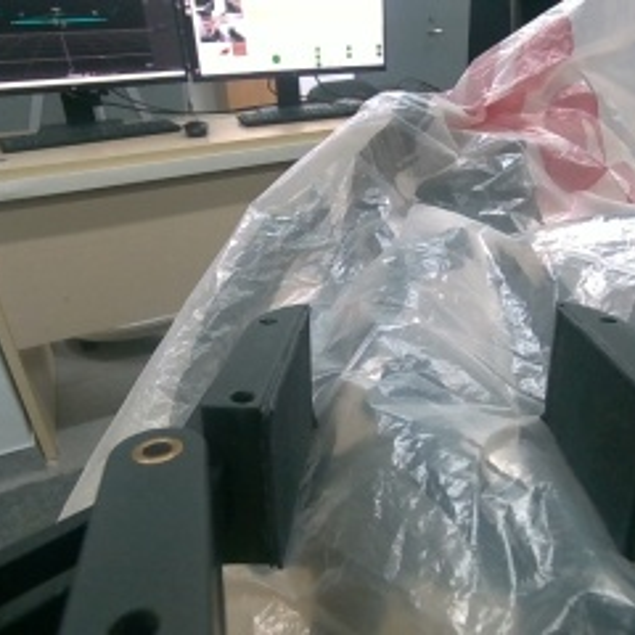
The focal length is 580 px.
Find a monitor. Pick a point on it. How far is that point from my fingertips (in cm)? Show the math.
Where the fingertips would meet: pixel (424, 355), depth ≈ 11.4 cm
Monitor: pixel (276, 41), depth ≈ 166.1 cm
Ahead = object depth - fingertip depth = 166.1 - 11.4 = 154.7 cm
Right of the fingertips ≈ -29.6 cm
Down from the fingertips ≈ -81.0 cm
Total distance = √(ahead² + right² + down²) = √(154.7² + (-29.6)² + (-81.0)²) = 177.1 cm
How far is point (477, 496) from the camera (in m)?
0.093
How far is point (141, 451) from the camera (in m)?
0.067
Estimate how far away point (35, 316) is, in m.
1.330
